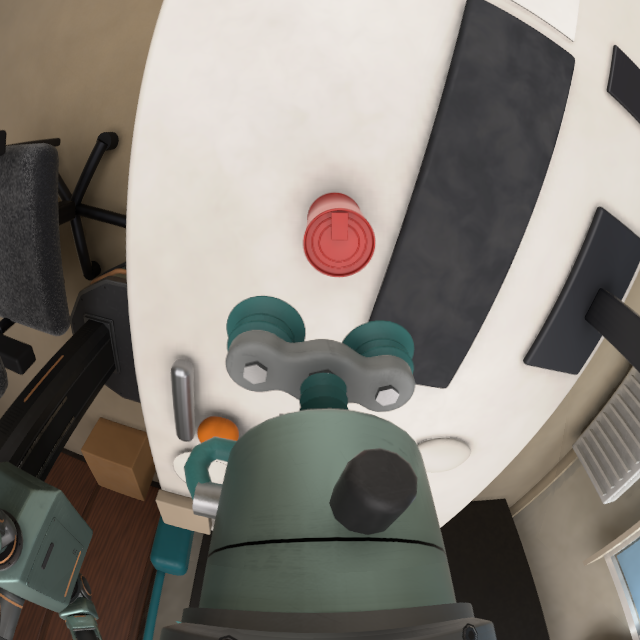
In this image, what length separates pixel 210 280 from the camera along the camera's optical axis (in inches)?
15.36

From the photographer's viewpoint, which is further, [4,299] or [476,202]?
[4,299]

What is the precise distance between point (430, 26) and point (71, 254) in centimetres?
147.2

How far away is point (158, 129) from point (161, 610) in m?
2.79

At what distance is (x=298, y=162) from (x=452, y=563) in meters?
2.42

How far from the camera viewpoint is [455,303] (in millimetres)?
386

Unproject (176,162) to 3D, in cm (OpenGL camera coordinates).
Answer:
(-16.4, 18.0, -31.4)

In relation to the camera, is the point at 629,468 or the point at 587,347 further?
the point at 629,468

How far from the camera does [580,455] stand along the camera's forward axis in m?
1.53

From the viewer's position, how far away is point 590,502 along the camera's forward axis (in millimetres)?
1552

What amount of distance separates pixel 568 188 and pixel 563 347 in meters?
0.26

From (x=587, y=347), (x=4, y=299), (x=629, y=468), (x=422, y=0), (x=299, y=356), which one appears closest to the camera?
(x=299, y=356)

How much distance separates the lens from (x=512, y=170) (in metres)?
0.30

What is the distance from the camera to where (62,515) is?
0.44 metres

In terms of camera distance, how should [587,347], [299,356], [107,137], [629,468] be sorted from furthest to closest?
[629,468]
[107,137]
[587,347]
[299,356]

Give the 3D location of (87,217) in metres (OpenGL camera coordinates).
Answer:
(-0.853, 0.376, -0.927)

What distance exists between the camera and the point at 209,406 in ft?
1.66

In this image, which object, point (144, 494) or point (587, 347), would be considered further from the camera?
point (144, 494)

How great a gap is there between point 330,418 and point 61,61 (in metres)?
1.56

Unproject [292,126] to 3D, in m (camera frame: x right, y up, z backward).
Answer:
(-0.029, 0.205, -0.299)

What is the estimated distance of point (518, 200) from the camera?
0.32m

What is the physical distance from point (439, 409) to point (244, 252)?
0.40m

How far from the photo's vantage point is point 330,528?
4.3 centimetres
